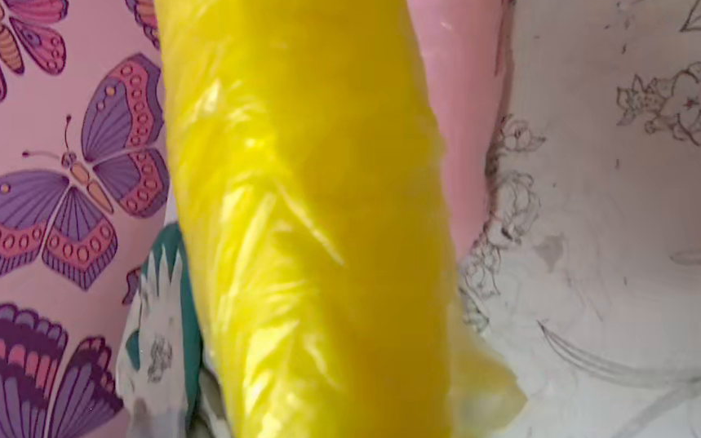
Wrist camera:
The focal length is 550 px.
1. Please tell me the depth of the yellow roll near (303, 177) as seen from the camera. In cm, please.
About 7.6cm.
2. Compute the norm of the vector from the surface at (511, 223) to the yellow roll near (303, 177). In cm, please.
About 18.5cm.
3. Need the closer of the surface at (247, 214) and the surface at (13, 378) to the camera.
The surface at (247, 214).
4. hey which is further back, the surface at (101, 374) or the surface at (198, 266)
The surface at (101, 374).
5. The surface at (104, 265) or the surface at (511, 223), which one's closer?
The surface at (511, 223).
